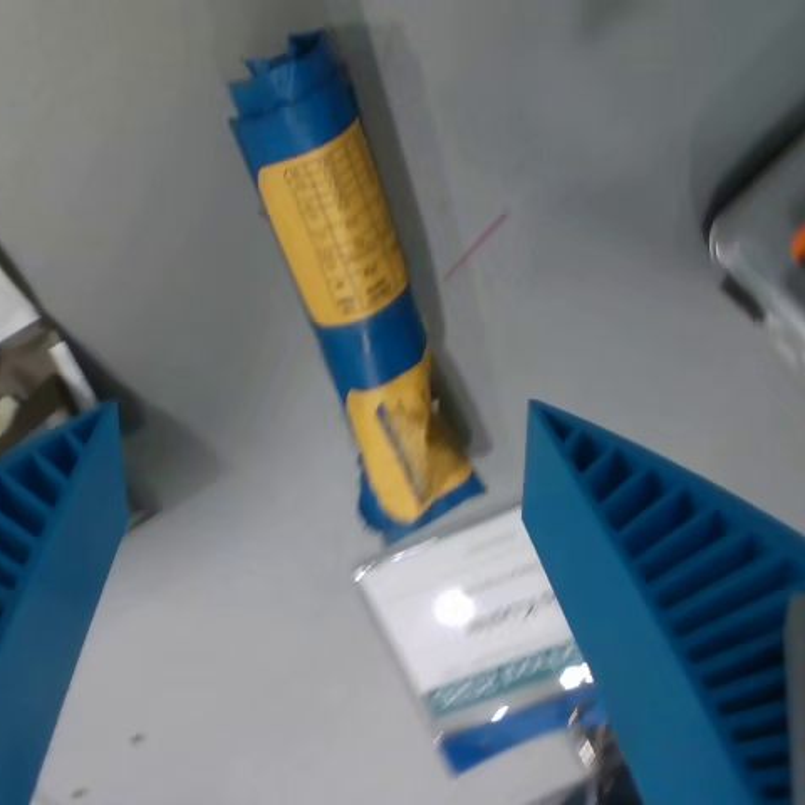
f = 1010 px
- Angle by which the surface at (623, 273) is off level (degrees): 0
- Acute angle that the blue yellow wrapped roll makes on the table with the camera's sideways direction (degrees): 72
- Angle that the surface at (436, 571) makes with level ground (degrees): 2
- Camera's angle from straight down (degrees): 24
